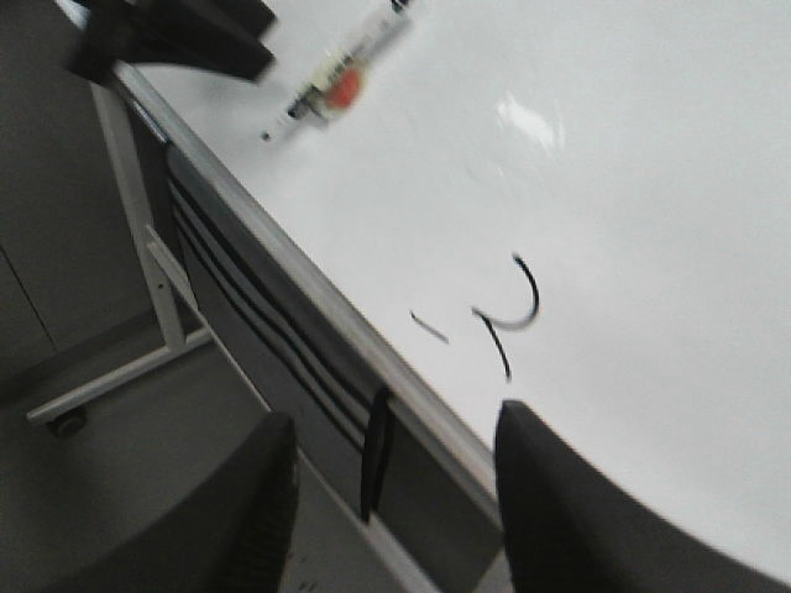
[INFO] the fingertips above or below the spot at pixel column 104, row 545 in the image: Above.
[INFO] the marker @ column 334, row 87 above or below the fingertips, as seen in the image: Above.
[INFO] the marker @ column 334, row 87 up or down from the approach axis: Up.
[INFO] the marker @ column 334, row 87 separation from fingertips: 32.4 centimeters.
